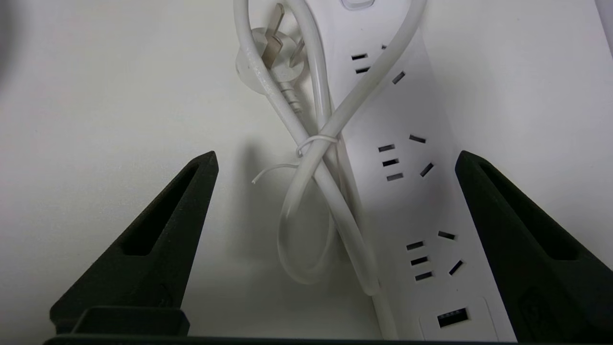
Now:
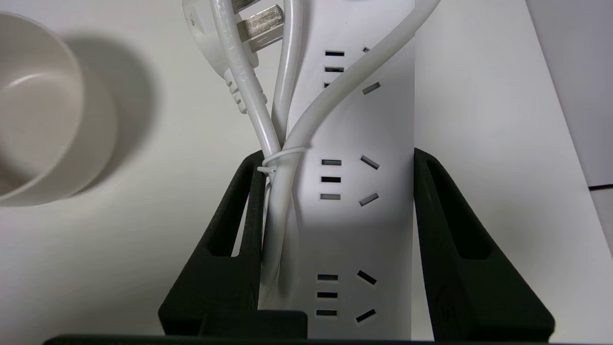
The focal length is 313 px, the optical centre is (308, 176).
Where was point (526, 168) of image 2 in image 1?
[559, 145]
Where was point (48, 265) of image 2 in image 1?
out of view
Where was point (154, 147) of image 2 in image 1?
[18, 97]
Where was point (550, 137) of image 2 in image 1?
[594, 104]
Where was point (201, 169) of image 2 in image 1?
[90, 132]
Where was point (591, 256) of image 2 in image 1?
out of view
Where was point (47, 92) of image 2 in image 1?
out of view
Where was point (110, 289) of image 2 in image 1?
out of view
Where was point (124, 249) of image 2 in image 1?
out of view
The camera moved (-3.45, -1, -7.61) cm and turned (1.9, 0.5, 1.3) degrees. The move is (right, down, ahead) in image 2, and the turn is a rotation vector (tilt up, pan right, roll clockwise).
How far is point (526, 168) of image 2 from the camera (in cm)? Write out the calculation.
Same point in image 1: (559, 145)
Lens distortion: small
Without the rotation = (559, 145) rotated by (-1.9, -0.5, -1.3) degrees = (553, 150)
Disparity in x = 553 − 526 = 27 px
Pixels from centre = 553 − 308 = 245 px
Depth = (focal length × move right − pixels from centre × move ahead) ÷ disparity = (313 × (-3.45) − 245 × (-7.61)) ÷ 27 = (-1079.85 − (-1864.45)) ÷ 27 = 784.6 ÷ 27 = 29.1 cm
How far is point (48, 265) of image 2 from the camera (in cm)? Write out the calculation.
Same point in image 1: out of view, so can't triangulate
Depth ≈ 21.0 cm
